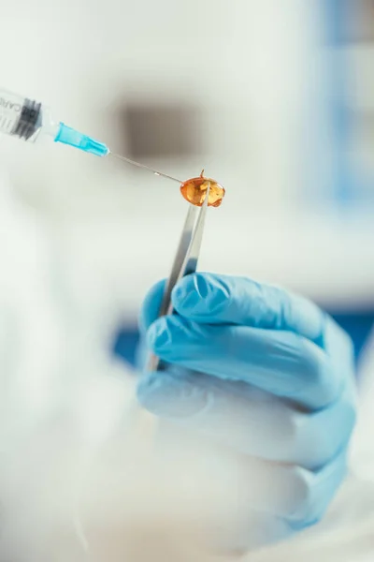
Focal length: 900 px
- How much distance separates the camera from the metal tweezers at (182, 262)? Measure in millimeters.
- It's about 352 mm away.
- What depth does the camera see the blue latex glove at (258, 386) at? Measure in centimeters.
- Roughly 37.5 cm from the viewpoint.
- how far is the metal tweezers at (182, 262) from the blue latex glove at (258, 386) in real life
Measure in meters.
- 0.064 m
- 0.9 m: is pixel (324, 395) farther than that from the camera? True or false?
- false
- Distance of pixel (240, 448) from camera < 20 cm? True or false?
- false
